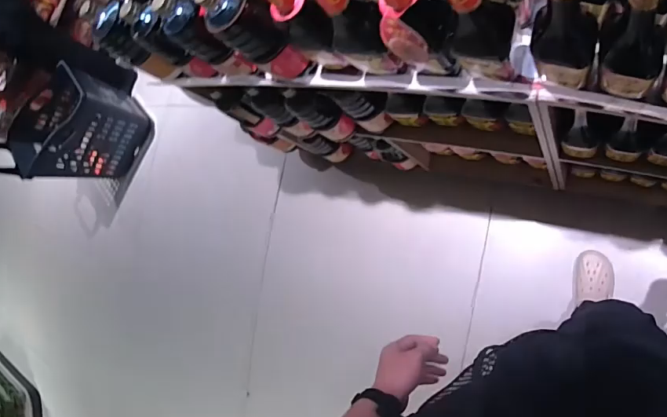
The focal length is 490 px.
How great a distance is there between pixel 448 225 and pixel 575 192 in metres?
0.42

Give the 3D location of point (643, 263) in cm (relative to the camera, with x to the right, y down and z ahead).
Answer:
(88.5, 16.0, 119.2)

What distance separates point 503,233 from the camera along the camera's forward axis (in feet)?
4.65

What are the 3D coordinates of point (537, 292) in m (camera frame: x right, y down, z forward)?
(0.619, 0.262, 1.384)

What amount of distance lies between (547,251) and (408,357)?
91.3 cm

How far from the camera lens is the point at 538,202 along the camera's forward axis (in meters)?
1.35

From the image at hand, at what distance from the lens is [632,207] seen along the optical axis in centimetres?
117.8

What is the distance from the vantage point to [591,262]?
1.22 meters

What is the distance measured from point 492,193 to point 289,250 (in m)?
0.77

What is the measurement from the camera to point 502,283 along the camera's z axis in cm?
143.1

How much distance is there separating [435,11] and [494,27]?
3.39 inches

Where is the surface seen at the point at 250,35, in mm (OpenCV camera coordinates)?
(-140, -267, 728)

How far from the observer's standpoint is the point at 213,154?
2.09 m

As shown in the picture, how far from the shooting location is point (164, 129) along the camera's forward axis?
231.9cm

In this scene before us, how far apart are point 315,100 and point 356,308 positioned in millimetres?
868

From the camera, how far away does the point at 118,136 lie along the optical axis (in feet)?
7.11

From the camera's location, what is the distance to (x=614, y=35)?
473 mm
